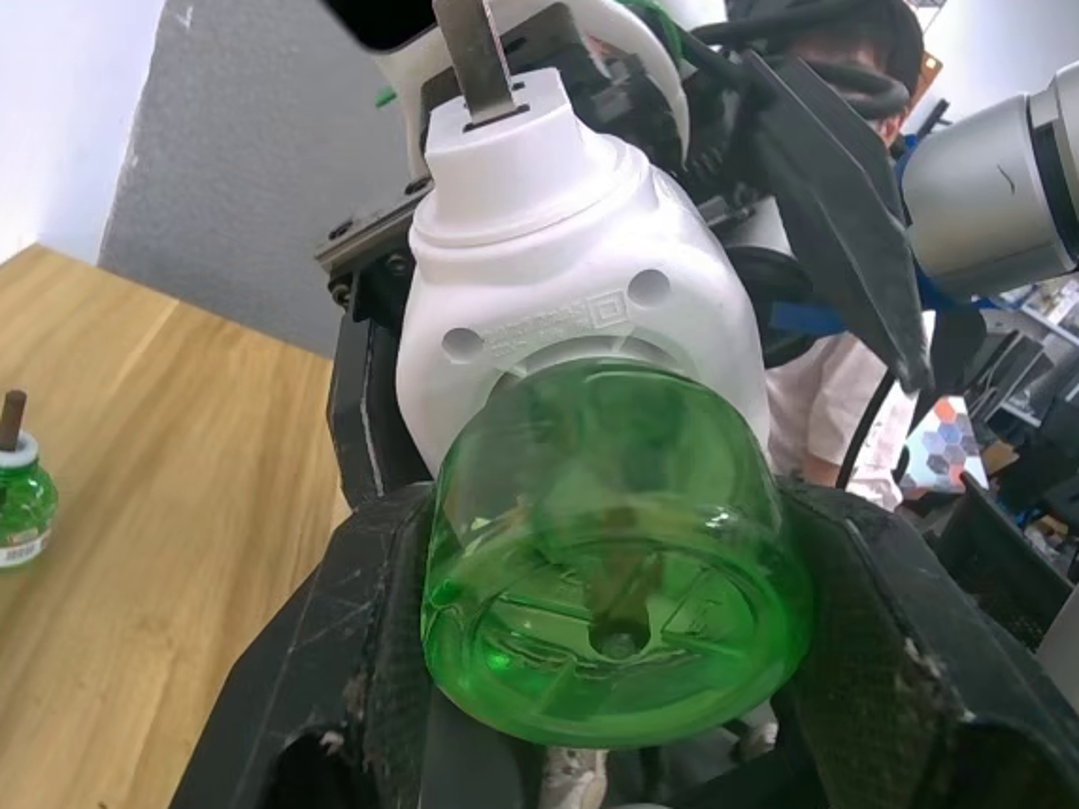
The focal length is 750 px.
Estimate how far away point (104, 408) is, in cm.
41.8
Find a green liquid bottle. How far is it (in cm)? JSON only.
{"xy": [600, 557], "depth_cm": 7.7}
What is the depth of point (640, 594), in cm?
8.1
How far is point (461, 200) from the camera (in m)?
0.098
